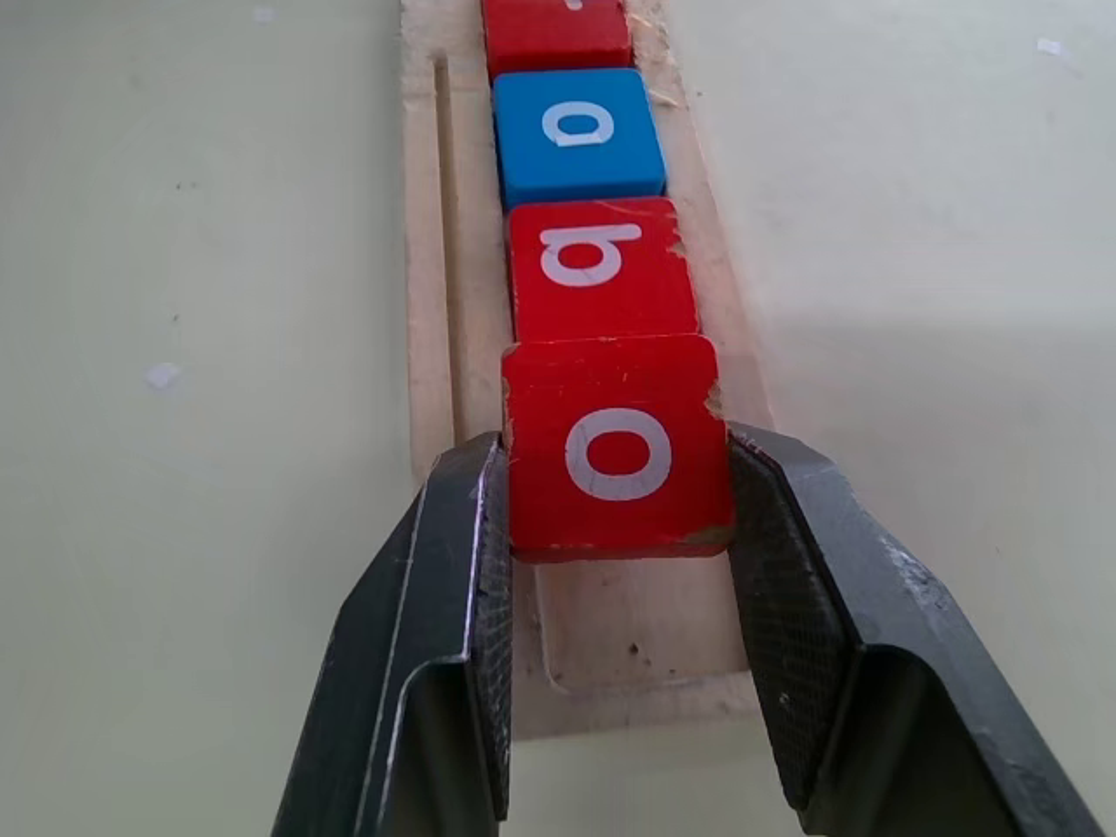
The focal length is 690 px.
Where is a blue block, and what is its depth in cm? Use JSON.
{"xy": [576, 129], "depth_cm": 13.1}
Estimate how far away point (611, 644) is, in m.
0.098
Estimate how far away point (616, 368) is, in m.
0.098
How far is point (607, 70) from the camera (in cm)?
13.7
